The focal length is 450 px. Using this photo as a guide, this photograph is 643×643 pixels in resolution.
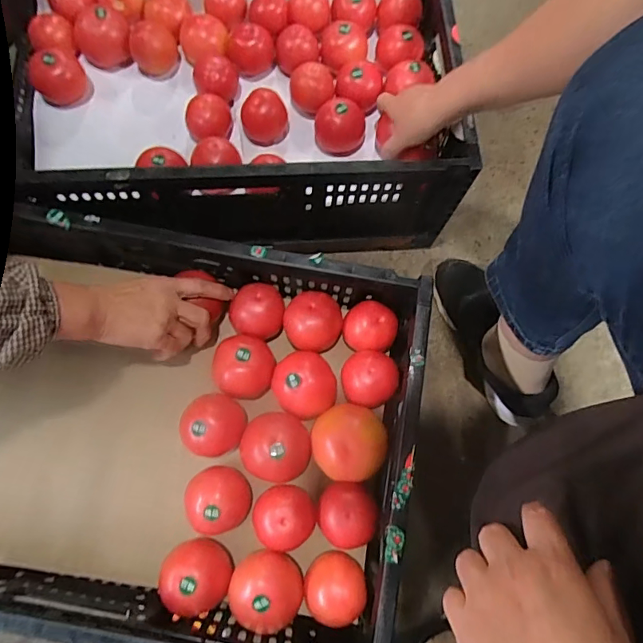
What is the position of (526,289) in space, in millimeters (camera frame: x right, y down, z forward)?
(193, -30, 426)

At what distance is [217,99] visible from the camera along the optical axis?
619 mm

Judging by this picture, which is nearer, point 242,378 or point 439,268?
point 242,378

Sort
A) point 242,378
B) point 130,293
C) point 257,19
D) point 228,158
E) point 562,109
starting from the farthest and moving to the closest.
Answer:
point 257,19 > point 228,158 > point 242,378 > point 130,293 > point 562,109

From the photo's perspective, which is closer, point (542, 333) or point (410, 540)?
point (542, 333)

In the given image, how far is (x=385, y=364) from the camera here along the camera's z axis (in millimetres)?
505

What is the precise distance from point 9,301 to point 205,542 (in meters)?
0.305

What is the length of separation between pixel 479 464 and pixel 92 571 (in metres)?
0.508

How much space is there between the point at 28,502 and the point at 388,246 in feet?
1.952

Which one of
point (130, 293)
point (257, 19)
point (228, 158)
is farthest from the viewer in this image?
point (257, 19)

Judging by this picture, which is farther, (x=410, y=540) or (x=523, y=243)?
(x=410, y=540)

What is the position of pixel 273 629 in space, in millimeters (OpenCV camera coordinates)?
(-47, 300, 440)

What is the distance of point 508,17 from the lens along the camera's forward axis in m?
0.972

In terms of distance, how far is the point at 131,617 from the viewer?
0.421 m

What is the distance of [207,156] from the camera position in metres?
0.586

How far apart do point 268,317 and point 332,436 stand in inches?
6.29

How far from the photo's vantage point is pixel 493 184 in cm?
79.3

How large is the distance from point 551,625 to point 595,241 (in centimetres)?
22.6

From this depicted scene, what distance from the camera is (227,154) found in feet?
1.956

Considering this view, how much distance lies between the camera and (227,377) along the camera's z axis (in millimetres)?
502

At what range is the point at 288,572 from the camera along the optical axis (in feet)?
1.508

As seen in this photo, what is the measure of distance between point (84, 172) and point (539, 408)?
646 millimetres

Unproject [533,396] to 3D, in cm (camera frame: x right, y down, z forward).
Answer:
(29.1, 10.3, 61.9)
